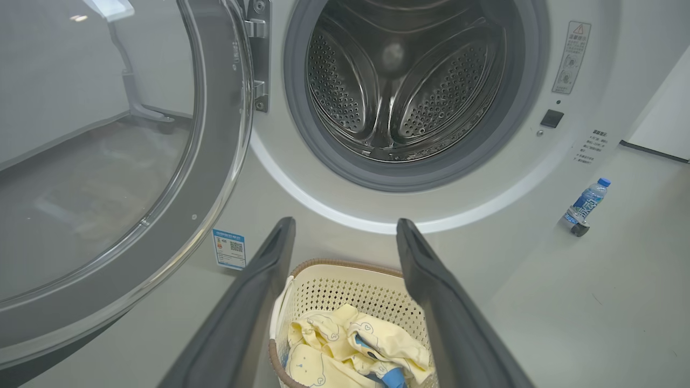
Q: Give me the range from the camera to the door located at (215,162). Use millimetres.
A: 259 mm
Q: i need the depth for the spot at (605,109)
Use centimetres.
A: 31.6 cm
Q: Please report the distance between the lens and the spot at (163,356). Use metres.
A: 0.440 m
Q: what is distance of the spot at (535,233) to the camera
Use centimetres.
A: 43.0 cm
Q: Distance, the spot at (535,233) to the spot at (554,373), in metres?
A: 0.366 m
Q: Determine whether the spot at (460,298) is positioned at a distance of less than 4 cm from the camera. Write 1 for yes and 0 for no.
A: 0
